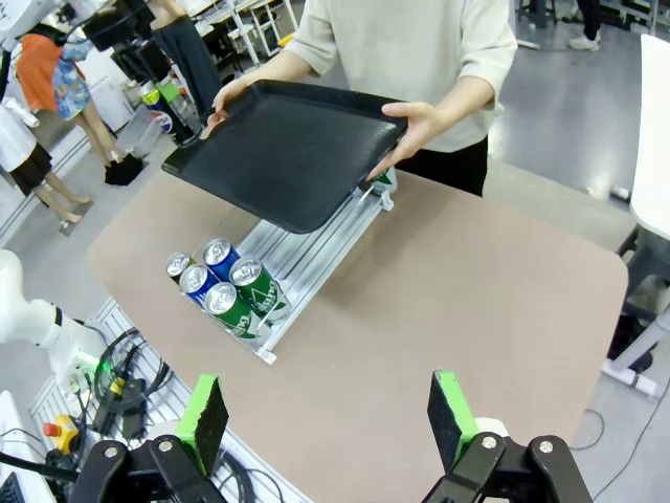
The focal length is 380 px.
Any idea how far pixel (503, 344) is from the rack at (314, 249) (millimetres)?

374 mm

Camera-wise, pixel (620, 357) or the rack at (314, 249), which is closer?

the rack at (314, 249)

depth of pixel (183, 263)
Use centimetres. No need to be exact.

62 cm

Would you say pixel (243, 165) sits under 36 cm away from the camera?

no

